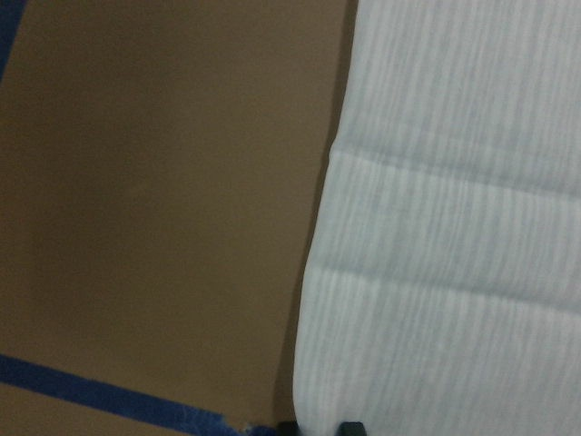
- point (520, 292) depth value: 158 millimeters
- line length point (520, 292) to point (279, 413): 100 millimeters
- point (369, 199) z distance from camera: 158 millimeters
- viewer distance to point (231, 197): 157 millimeters
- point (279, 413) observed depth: 154 millimeters
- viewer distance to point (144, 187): 157 millimeters
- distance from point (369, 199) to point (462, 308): 53 millimeters
